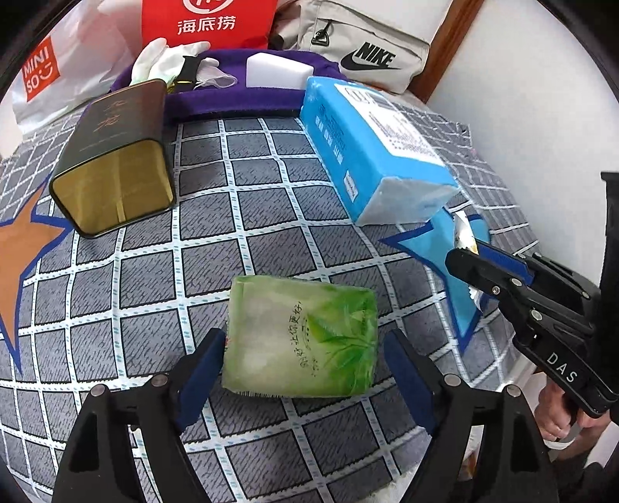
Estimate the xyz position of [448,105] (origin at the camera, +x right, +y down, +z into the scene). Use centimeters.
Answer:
(41.7, -47.9, 47.7)

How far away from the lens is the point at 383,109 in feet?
0.561

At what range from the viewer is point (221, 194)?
0.511 feet

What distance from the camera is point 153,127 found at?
3.73 inches

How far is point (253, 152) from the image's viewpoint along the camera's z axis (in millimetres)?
186

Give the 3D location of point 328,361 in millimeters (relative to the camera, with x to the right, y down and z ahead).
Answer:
(11, 43, 105)

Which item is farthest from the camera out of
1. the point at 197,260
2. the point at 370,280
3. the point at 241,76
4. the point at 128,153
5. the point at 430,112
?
the point at 430,112

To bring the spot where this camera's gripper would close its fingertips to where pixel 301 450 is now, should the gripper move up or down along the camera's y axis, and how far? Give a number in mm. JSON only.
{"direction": "down", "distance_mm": 60}

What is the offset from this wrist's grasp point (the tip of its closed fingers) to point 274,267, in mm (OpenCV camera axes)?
(-18, -35, 11)

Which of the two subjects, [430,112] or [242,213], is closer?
[242,213]

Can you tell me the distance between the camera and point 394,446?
0.106 meters

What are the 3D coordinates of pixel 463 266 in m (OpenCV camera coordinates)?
(0.094, -0.002, 0.119)

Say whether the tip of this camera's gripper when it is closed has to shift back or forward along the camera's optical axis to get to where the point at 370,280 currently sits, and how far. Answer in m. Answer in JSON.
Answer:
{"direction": "forward", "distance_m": 0.021}

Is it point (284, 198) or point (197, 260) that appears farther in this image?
point (284, 198)

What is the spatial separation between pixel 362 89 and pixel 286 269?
0.196 meters

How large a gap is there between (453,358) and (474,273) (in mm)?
72

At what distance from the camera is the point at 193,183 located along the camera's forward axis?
0.155m

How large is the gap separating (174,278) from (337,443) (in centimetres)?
13.1

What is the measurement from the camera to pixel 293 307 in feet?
0.356

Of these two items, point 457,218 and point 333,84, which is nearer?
point 457,218

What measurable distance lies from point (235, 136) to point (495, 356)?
1.010 ft

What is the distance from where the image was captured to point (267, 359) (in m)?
0.098

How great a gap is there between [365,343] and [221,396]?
0.078m

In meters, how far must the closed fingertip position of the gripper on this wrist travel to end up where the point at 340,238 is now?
0.068

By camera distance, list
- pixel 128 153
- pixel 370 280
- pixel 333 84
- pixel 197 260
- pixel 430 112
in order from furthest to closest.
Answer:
pixel 430 112, pixel 333 84, pixel 370 280, pixel 197 260, pixel 128 153

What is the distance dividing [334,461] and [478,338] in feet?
0.486

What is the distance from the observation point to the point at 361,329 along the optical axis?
11.5 cm
